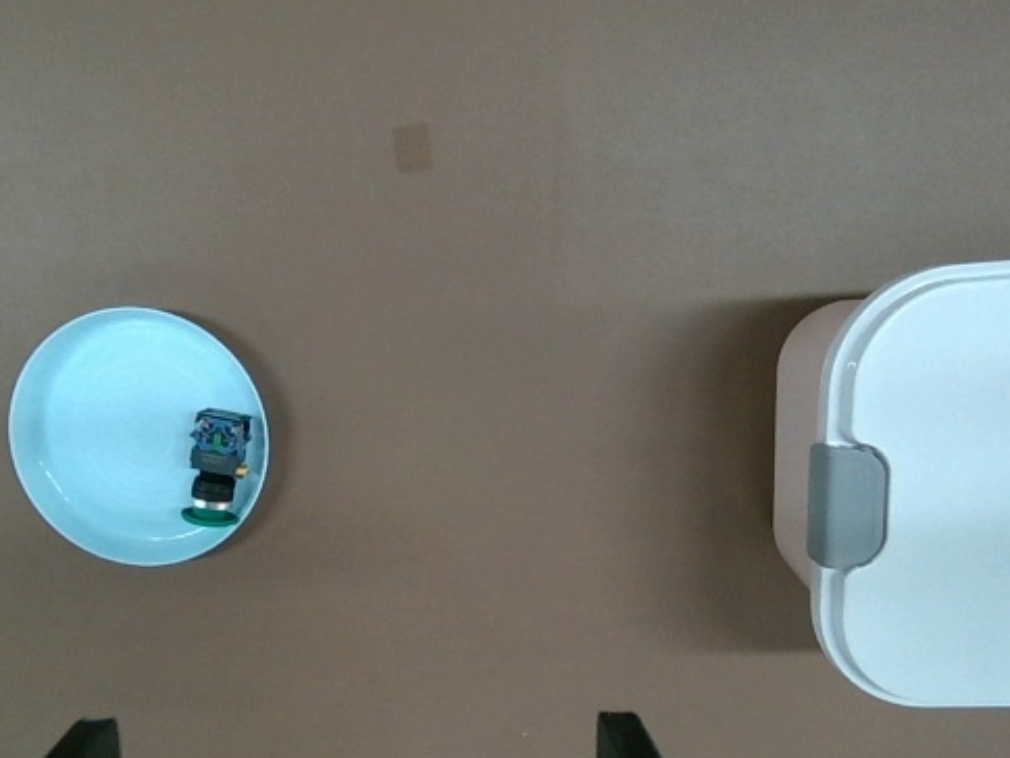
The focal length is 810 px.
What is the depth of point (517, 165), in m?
0.534
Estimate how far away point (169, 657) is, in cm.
61.2
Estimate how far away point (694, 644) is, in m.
0.591
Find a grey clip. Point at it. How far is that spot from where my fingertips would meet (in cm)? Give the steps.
Where the fingertips would meet: at (364, 730), depth ≈ 16.4 cm
Grey clip: at (844, 507), depth ≈ 41.1 cm
Ahead = object depth − fingertip depth = 41.1 − 16.4 = 24.7 cm
Right of the fingertips ≈ 23.0 cm
Down from the fingertips ≈ -2.1 cm
Distance = √(ahead² + right² + down²) = √(24.7² + 23.0² + (-2.1)²) = 33.8 cm
